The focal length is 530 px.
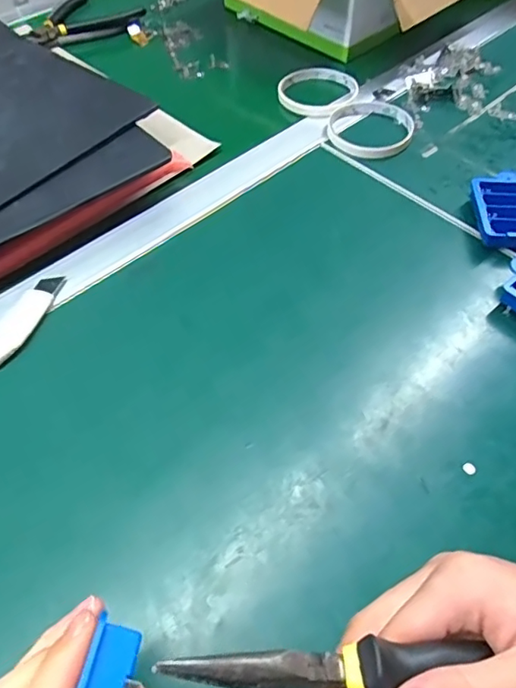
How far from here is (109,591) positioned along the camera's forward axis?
287 mm

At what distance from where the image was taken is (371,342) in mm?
385

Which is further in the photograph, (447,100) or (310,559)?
(447,100)

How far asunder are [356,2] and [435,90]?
121 millimetres

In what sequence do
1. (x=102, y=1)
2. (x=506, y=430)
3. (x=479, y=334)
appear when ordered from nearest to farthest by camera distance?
1. (x=506, y=430)
2. (x=479, y=334)
3. (x=102, y=1)

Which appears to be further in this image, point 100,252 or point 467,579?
point 100,252

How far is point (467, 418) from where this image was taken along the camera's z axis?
346mm

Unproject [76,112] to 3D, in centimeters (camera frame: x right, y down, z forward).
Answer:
(-16.2, -20.6, 46.9)

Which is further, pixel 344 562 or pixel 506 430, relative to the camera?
pixel 506 430

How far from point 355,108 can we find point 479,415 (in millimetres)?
348

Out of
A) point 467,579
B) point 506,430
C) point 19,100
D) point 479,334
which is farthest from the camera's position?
point 19,100

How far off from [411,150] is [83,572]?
1.479ft

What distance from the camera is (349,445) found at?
333 mm

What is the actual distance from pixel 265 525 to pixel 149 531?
6.7 centimetres

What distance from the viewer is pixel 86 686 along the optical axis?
0.550 ft

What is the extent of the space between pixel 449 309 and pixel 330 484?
0.172 meters

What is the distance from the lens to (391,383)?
362 millimetres

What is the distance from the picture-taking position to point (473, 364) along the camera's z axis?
1.208 feet

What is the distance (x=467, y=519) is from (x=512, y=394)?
97 millimetres

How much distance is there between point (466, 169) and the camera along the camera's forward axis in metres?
0.473

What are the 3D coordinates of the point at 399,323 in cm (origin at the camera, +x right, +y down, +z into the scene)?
(10.6, -1.5, 39.3)

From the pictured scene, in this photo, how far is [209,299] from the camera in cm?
40.9

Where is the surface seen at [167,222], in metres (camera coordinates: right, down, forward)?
(-0.075, -0.100, 0.437)
